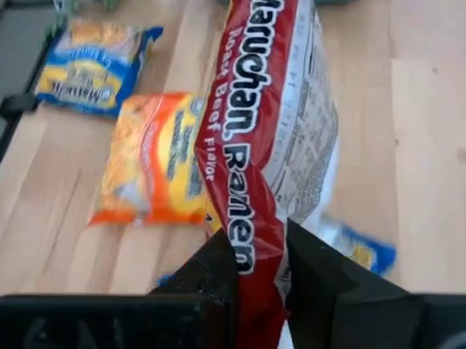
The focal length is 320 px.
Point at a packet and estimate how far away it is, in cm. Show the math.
Position in the image: (96, 56)
Opposite edges: (83, 111), (110, 23)
Span in pixels = sqrt((110 - 83)^2 + (111 - 23)^2) = 92 px
Physical span ≈ 10.9 cm
Depth = focal length * physical span / span in pixels = 320 * 10.9 / 92 = 37.9 cm
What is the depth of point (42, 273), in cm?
29.0
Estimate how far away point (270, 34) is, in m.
0.093
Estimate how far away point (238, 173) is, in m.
0.083
